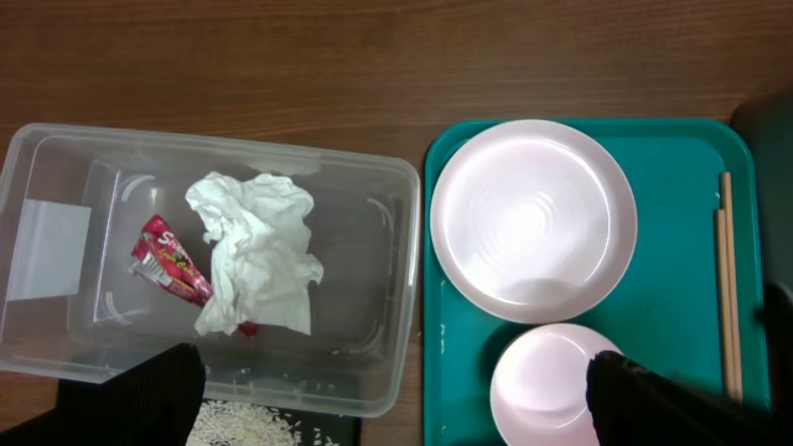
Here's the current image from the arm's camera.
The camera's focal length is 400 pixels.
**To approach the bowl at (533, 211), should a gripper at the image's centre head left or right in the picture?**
right

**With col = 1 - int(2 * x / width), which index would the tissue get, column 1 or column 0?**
column 1

